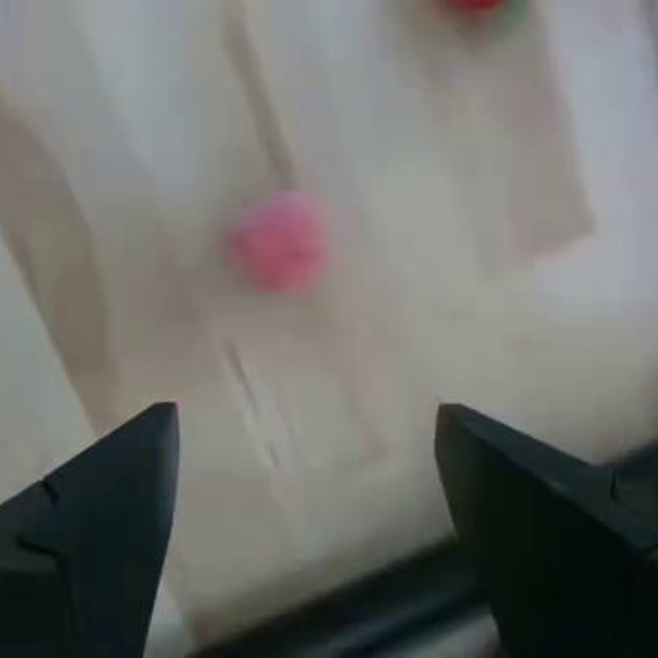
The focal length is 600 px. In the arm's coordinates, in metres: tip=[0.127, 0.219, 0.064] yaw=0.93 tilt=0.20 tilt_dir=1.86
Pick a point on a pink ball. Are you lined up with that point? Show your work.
Pink ball: at (278, 238)
Going straight down, the gripper lands at: (271, 337)
Offset right in the picture ≈ 0.002 m
Offset up in the picture ≈ 0.030 m
Picture right, in the arm's axes = (cos(yaw), sin(yaw)) = (cos(0.93), sin(0.93)) = (0.598, 0.802)
Picture up, in the arm's axes = (-sin(yaw), cos(yaw)) = (-0.802, 0.598)
Move = offset right × picture right + offset up × picture up = 0.002 × (0.598, 0.802) + 0.030 × (-0.802, 0.598) = (-0.023, 0.020) m
Goal = tip + move = (0.127, 0.219) + (-0.023, 0.020) = (0.104, 0.239) m
Length of the move = √((-0.023)² + 0.020²) = 0.030 m
Lined up (within 0.02 m)? 0.030 ≥ 0.02, so no
